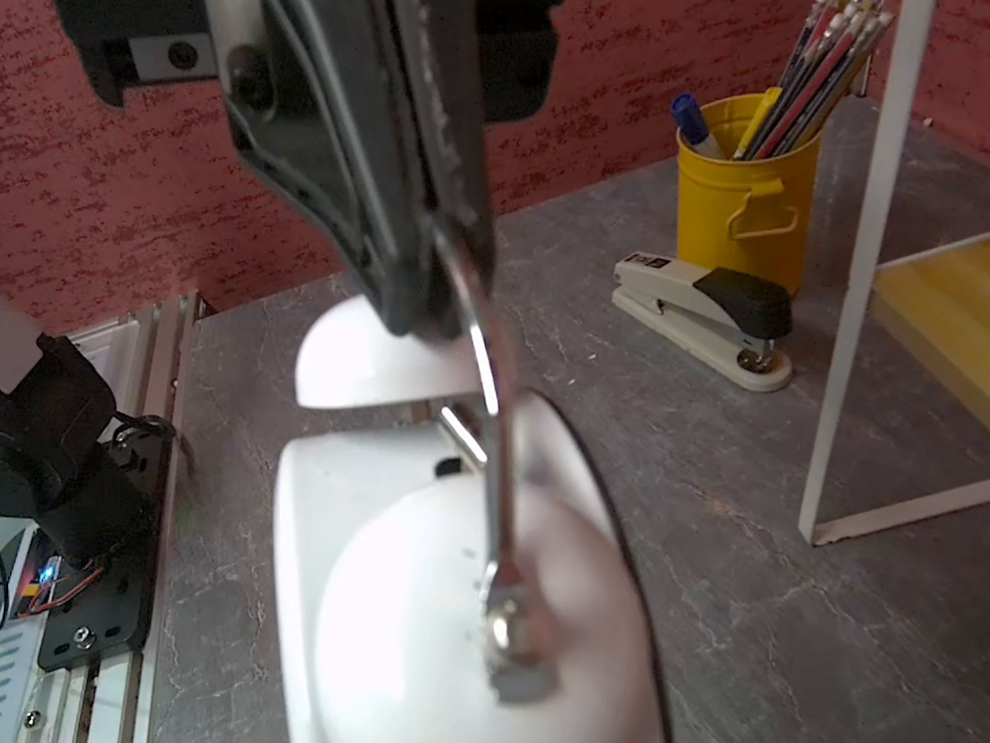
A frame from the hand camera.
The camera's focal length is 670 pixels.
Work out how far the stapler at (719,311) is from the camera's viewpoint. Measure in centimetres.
I'd estimate 45.3 centimetres.

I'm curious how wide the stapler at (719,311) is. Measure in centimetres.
Something like 6.0 centimetres.

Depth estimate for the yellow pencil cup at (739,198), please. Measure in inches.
The depth is 17.5 inches.

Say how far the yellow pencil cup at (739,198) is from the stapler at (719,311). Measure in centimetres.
6.9 centimetres or so.

